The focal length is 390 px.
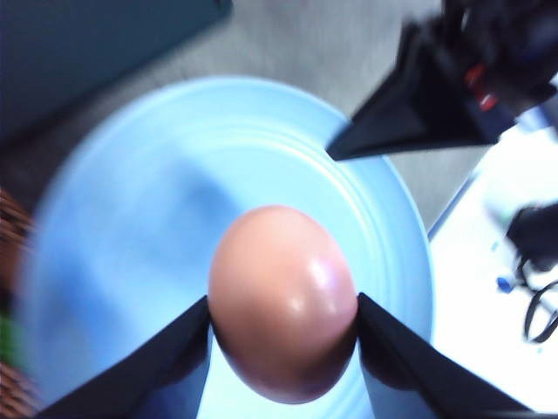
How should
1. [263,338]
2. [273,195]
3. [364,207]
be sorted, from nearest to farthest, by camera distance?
[263,338], [273,195], [364,207]

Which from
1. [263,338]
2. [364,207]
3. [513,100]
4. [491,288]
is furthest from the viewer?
[491,288]

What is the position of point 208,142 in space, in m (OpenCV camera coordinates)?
(-0.047, -0.038, 0.226)

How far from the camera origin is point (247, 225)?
115 millimetres

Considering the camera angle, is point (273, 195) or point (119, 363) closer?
point (119, 363)

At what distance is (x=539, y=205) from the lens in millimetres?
410

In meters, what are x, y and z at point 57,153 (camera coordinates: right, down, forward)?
(-0.162, -0.039, 0.277)

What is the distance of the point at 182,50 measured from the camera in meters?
0.335

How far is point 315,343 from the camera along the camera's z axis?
100mm

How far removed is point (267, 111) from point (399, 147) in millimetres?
78

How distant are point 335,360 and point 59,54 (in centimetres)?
30.6

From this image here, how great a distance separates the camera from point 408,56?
0.653 feet

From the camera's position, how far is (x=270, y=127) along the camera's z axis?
0.237 metres

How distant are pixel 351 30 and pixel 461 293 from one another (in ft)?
0.925

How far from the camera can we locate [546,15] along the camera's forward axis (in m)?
0.164

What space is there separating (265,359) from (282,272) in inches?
0.87

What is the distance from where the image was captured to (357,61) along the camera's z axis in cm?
40.1

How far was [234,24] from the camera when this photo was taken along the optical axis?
1.186 ft

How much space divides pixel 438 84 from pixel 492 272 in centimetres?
25.5

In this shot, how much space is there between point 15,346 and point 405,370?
0.206m

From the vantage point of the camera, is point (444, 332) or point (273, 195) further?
point (444, 332)

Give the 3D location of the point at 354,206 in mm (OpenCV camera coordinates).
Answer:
(42, -2, 260)

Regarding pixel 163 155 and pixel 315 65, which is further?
pixel 315 65
